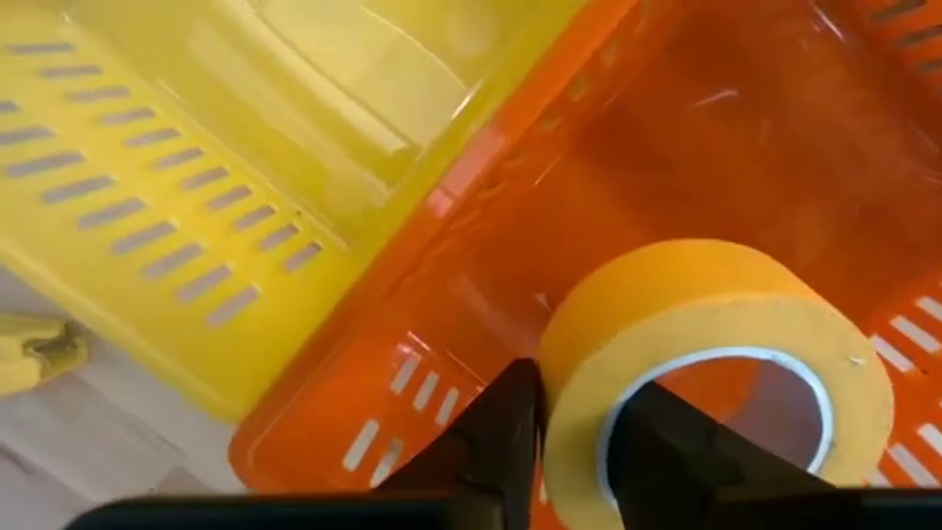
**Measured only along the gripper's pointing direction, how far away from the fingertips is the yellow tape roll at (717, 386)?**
2.7cm

